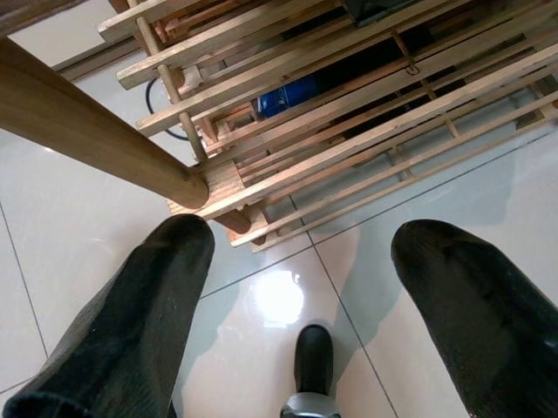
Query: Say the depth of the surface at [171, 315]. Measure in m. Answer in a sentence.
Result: The camera depth at the surface at [171, 315] is 0.069 meters.
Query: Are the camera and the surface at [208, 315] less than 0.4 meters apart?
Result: no
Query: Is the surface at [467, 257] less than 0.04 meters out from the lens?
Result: no
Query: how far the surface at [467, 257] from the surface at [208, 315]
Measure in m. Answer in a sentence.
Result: The distance from the surface at [467, 257] to the surface at [208, 315] is 0.644 meters.
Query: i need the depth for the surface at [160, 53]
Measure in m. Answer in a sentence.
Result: In this image, the depth of the surface at [160, 53] is roughly 0.244 meters.
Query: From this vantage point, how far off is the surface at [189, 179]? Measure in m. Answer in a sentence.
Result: The surface at [189, 179] sits 0.209 meters from the camera.
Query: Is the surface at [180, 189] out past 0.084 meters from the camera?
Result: yes
